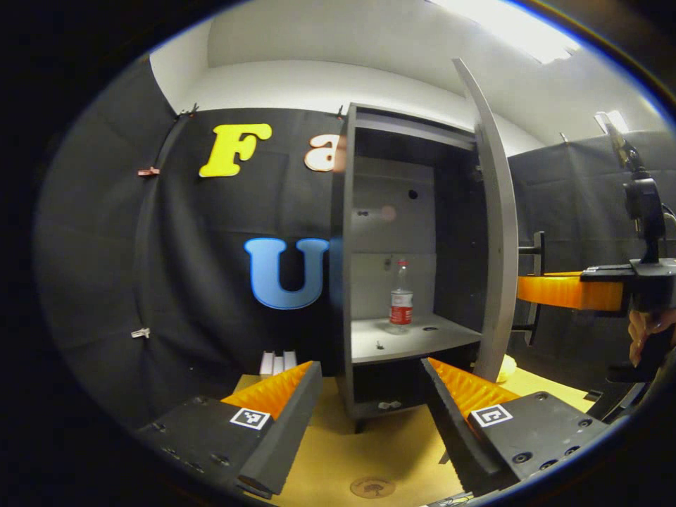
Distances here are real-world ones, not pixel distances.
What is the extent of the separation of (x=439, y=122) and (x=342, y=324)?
0.62 meters

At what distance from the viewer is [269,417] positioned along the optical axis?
7.0 centimetres

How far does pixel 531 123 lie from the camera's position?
1061 mm

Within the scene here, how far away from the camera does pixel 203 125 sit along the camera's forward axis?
0.75m

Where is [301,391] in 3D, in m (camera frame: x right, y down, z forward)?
(-0.023, 0.087, 0.103)

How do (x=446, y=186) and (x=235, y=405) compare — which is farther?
(x=446, y=186)

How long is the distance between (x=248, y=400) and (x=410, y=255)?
0.73m

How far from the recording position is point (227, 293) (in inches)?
31.02

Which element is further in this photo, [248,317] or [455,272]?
[248,317]

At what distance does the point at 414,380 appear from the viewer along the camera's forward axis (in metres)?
0.59

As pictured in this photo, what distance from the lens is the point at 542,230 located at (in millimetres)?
881

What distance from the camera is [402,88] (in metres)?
1.12

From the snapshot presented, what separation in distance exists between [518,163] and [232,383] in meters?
2.11

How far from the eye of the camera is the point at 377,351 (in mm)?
453

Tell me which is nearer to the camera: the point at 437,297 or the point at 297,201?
the point at 437,297

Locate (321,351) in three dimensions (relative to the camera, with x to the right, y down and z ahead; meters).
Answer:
(-0.078, 0.452, 0.845)

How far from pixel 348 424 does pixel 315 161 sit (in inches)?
44.56

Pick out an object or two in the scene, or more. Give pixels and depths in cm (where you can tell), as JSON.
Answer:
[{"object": "cabinet", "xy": [344, 232], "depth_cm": 40.6}, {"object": "handle", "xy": [542, 253]}, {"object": "wooden table", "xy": [368, 451]}, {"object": "round coaster", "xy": [372, 486]}, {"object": "clear bottle", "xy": [401, 305]}, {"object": "grey shelf", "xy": [403, 339], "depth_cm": 52.2}]
